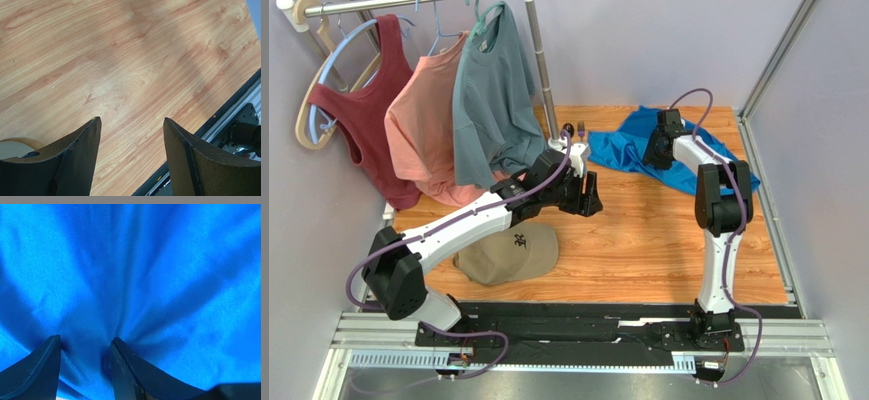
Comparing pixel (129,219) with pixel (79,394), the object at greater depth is pixel (79,394).
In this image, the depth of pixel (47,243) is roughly 5.3 inches.
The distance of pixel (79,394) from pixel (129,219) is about 4.5 inches.
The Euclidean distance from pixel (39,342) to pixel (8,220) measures 2.9 inches.
